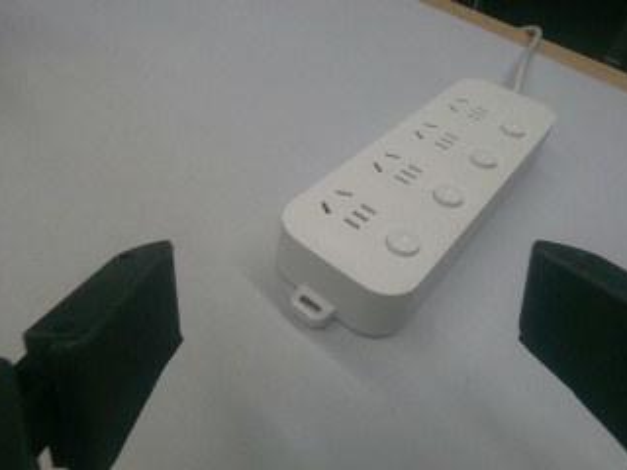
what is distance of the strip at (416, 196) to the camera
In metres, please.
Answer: Roughly 0.202 metres.
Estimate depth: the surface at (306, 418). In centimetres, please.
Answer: It's about 15.9 centimetres away.
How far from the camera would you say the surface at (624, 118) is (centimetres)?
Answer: Approximately 34.0 centimetres.
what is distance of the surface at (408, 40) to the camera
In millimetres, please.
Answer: Depth: 402 millimetres.
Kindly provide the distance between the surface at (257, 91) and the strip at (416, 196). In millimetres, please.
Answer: approx 166 millimetres
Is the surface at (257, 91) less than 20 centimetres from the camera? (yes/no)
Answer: No
